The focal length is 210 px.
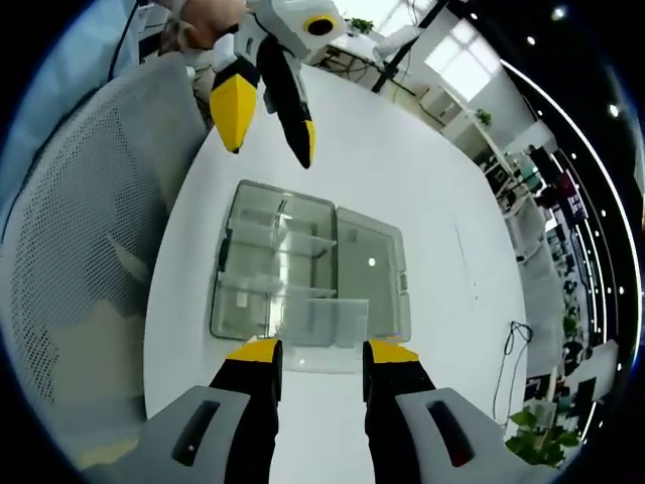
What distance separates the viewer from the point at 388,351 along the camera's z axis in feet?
0.293

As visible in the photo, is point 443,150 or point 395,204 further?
point 443,150

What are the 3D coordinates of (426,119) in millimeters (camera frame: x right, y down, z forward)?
(1902, -2328, 3076)

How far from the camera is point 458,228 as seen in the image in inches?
18.28

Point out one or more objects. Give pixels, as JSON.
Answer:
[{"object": "clear divider", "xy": [325, 321]}]

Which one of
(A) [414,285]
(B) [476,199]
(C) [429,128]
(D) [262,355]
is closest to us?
(D) [262,355]

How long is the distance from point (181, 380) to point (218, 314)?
86 mm

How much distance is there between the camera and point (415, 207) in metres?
0.406

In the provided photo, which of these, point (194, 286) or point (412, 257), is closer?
point (194, 286)

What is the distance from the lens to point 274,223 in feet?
0.852

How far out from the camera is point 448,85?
299.9cm

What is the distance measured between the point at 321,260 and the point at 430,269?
226 mm

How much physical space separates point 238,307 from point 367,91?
2.538 feet

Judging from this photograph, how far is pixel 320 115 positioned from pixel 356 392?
0.504 m

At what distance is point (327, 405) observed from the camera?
197mm

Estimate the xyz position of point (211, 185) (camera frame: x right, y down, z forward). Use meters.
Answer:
(-0.146, -0.080, 0.243)

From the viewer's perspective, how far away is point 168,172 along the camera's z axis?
22.3 cm

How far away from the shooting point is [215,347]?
0.178 metres
